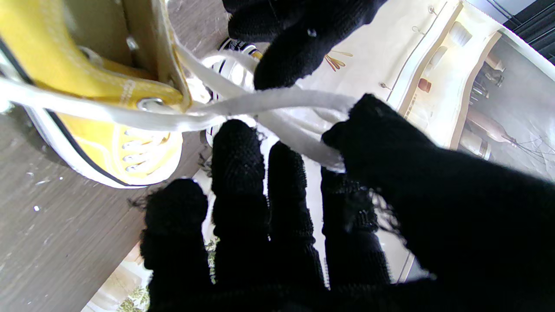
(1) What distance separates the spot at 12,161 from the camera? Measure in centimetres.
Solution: about 14.4cm
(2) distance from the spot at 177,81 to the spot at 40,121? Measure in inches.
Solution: about 3.1in
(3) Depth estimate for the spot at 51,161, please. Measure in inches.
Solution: about 6.7in
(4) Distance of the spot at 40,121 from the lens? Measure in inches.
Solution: about 4.9in
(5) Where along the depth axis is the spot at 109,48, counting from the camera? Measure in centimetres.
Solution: about 13.0cm
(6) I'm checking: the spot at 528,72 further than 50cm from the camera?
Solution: yes
